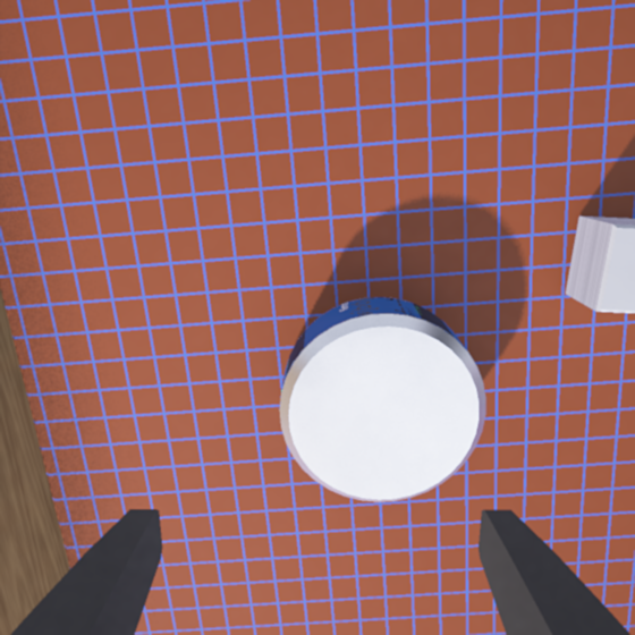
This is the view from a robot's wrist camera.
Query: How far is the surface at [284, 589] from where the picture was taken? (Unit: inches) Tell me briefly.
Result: Maybe 11.5 inches.
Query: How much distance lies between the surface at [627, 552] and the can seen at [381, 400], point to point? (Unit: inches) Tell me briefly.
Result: Around 6.7 inches, point to point.
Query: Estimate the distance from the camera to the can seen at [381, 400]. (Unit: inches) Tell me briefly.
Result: 8.8 inches or so.
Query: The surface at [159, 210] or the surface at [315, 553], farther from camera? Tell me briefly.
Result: The surface at [315, 553] is the more distant one.
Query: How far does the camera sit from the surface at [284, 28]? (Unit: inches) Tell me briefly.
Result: Somewhere near 8.5 inches.
